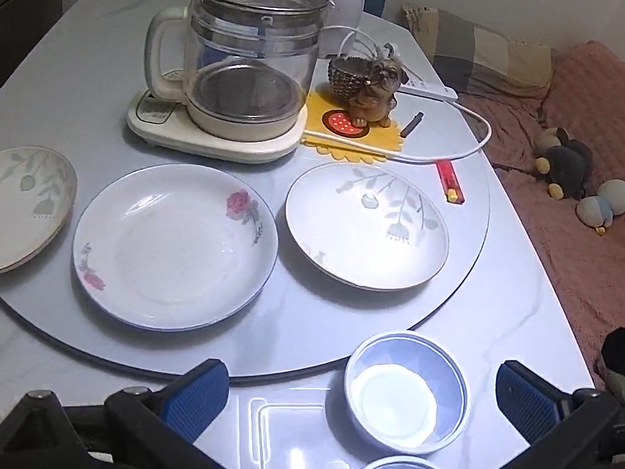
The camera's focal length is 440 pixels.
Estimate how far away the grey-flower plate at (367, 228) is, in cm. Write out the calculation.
Actual span ≈ 19.1 cm
Edges: (286, 198), (447, 257)
Span in pixels = √((447 − 286)² + (257 − 198)²) = 171 px
Depth = focal length × actual span / span in pixels = 440 × 19.1 / 171 = 49.1 cm
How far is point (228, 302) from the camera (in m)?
0.374
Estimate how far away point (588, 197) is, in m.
1.508
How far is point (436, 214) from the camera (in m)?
0.535
